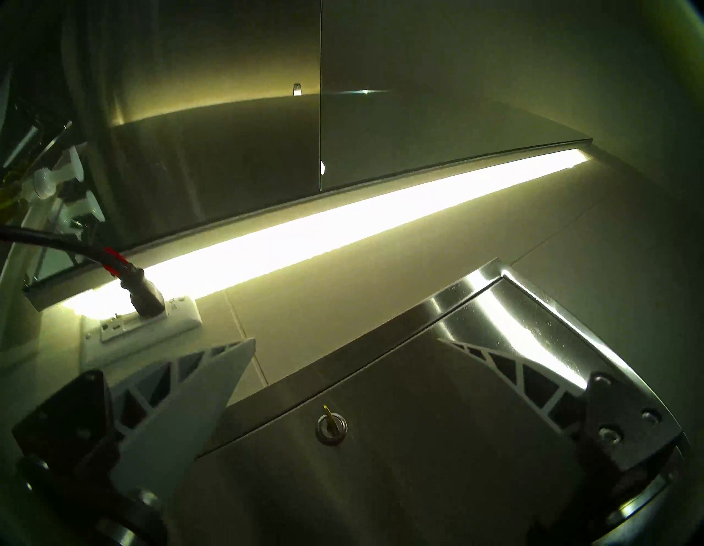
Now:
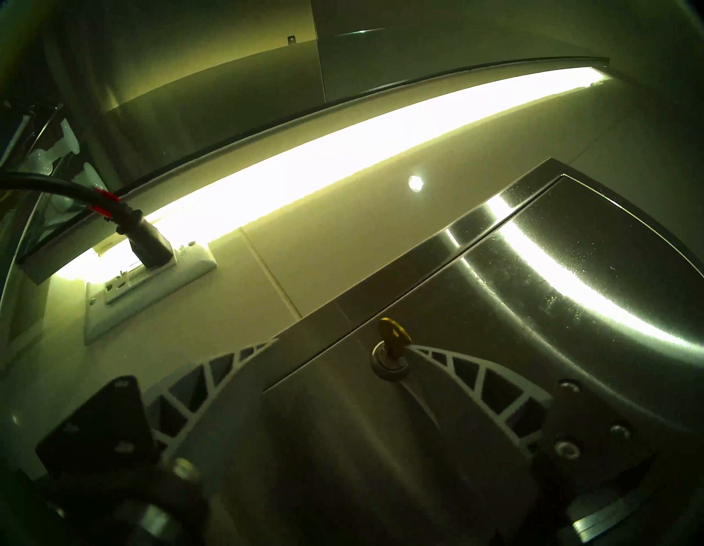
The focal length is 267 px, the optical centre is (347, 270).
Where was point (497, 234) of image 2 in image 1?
[436, 326]
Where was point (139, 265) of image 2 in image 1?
[133, 312]
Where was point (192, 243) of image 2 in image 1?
[182, 299]
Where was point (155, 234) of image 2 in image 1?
[152, 290]
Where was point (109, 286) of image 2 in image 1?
[105, 326]
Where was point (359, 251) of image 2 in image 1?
[322, 329]
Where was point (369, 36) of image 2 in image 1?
[372, 98]
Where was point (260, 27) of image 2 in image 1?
[270, 71]
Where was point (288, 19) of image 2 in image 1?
[298, 67]
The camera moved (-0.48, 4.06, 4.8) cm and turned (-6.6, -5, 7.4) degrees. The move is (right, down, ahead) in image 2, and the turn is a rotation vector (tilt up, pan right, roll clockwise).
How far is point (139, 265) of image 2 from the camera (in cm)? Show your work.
In image 1: (133, 312)
Lens distortion: too large to triangulate
Estimated depth ≈ 20.7 cm
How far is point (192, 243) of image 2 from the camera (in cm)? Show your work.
In image 1: (182, 299)
Lens distortion: too large to triangulate
Estimated depth ≈ 21.8 cm
